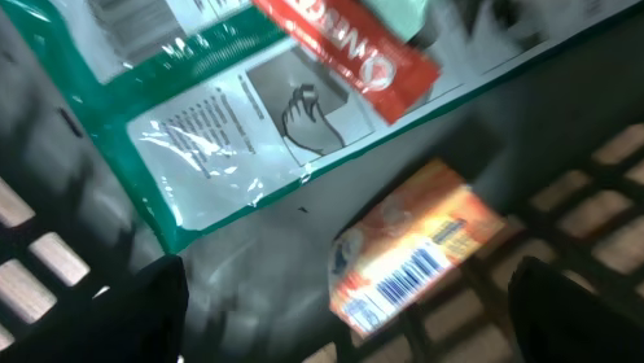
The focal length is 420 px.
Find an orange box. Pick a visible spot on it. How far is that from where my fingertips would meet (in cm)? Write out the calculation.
Where the fingertips would meet: at (340, 279), depth ≈ 9.5 cm
Orange box: at (429, 224), depth ≈ 16.9 cm
Forward = object depth - fingertip depth = 16.9 - 9.5 = 7.4 cm
Right of the fingertips ≈ 3.5 cm
Down from the fingertips ≈ 0.4 cm
Distance = sqrt(forward^2 + right^2 + down^2) = sqrt(7.4^2 + 3.5^2 + 0.4^2) = 8.2 cm
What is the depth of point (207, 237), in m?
0.22
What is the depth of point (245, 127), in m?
0.20
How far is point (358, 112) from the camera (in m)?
0.20
